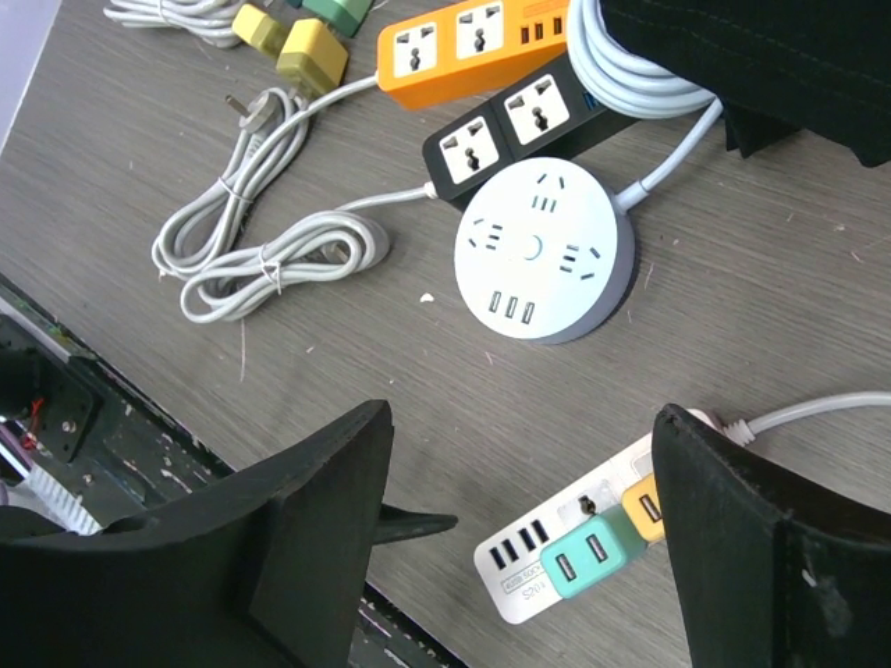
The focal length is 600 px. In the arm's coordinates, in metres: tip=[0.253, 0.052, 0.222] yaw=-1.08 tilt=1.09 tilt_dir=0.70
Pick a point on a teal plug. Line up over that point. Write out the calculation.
Teal plug: pixel (584, 557)
Going straight down, the gripper lands at: (659, 432)
Offset right in the image ≈ -0.024 m
Offset up in the image ≈ -0.058 m
Image right, in the arm's axes = (cos(yaw), sin(yaw)) = (cos(-1.08), sin(-1.08)) = (0.471, -0.882)
Image up, in the arm's axes = (-sin(yaw), cos(yaw)) = (0.882, 0.471)
Move = offset right × image right + offset up × image up = -0.024 × (0.471, -0.882) + (-0.058) × (0.882, 0.471) = (-0.062, -0.006) m
New position = tip + move = (0.253, 0.052) + (-0.062, -0.006) = (0.191, 0.046) m
Length of the move = √((-0.062)² + (-0.006)²) = 0.062 m
Lined up already (within 0.02 m)? 0.062 ≥ 0.02, so no
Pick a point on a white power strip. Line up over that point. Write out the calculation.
White power strip: pixel (506, 557)
Going straight down, the gripper lands at: (659, 432)
Offset right in the image ≈ -0.083 m
Offset up in the image ≈ -0.069 m
Image right, in the arm's axes = (cos(yaw), sin(yaw)) = (cos(-1.08), sin(-1.08)) = (0.471, -0.882)
Image up, in the arm's axes = (-sin(yaw), cos(yaw)) = (0.882, 0.471)
Move = offset right × image right + offset up × image up = -0.083 × (0.471, -0.882) + (-0.069) × (0.882, 0.471) = (-0.100, 0.041) m
New position = tip + move = (0.253, 0.052) + (-0.100, 0.041) = (0.153, 0.093) m
Length of the move = √((-0.100)² + 0.041²) = 0.108 m
Lined up already (within 0.02 m)? 0.108 ≥ 0.02, so no
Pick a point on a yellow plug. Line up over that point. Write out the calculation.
Yellow plug: pixel (313, 56)
Going straight down, the gripper lands at: (659, 432)
Offset right in the image ≈ -0.230 m
Offset up in the image ≈ 0.272 m
Image right, in the arm's axes = (cos(yaw), sin(yaw)) = (cos(-1.08), sin(-1.08)) = (0.471, -0.882)
Image up, in the arm's axes = (-sin(yaw), cos(yaw)) = (0.882, 0.471)
Move = offset right × image right + offset up × image up = -0.230 × (0.471, -0.882) + 0.272 × (0.882, 0.471) = (0.132, 0.331) m
New position = tip + move = (0.253, 0.052) + (0.132, 0.331) = (0.385, 0.383) m
Length of the move = √(0.132² + 0.331²) = 0.356 m
Lined up already (within 0.02 m)? 0.356 ≥ 0.02, so no
